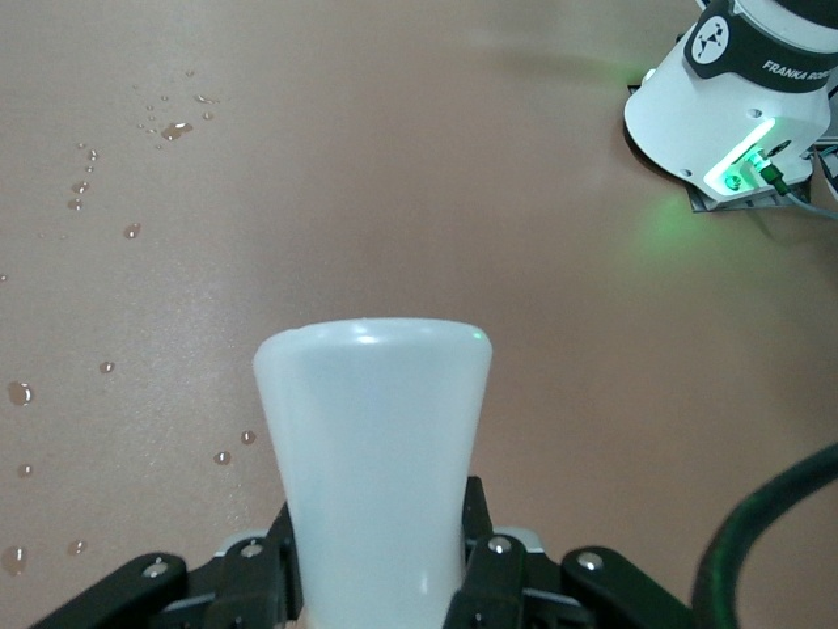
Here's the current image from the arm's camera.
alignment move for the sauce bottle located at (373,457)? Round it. Just 0 cm to the left and 3 cm up.
